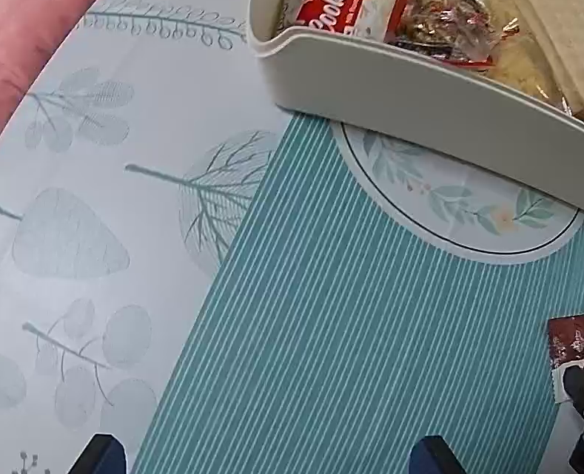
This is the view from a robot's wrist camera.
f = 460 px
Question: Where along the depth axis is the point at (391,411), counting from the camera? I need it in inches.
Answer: 9.4 in

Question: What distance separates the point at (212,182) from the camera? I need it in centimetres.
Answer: 27.9 cm

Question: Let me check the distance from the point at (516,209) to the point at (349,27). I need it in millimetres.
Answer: 159 mm

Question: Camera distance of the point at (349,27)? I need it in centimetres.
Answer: 26.6 cm

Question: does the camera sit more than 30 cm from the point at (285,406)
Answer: nope

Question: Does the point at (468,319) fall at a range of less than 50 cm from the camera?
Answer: yep

